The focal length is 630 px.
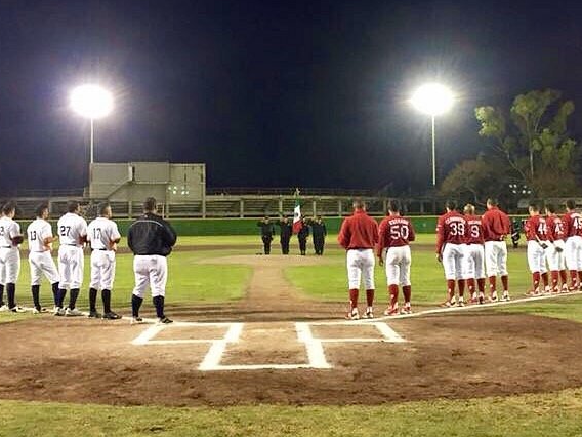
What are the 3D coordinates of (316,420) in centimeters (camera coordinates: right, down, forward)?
(21, 168, 530)

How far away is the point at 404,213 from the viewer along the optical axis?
2340 inches

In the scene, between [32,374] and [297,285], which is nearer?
[32,374]

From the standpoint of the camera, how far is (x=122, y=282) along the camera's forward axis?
1902 centimetres

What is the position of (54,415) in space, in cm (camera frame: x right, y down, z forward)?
(-204, 171, 553)

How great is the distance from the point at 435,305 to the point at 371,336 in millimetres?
4531

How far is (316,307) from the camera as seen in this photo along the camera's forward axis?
13149mm

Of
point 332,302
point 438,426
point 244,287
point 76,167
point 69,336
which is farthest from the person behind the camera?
point 76,167

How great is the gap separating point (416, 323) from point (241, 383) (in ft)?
15.2

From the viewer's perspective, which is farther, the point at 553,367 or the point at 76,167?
the point at 76,167

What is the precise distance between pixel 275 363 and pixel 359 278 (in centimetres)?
433

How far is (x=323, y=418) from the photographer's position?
5.35 metres

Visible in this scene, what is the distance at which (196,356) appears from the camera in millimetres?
7977

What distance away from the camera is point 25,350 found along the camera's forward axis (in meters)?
8.55

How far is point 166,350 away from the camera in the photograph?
838cm

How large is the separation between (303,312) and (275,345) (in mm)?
3732

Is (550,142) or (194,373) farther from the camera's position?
(550,142)

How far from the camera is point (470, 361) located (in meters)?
7.56

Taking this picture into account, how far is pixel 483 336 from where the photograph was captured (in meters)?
9.13

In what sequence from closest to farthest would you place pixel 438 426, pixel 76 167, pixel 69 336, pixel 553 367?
pixel 438 426 → pixel 553 367 → pixel 69 336 → pixel 76 167

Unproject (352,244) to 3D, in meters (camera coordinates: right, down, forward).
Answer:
(1.12, 0.47, 11.47)

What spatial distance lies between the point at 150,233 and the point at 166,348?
9.46ft

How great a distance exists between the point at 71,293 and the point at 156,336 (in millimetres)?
3553
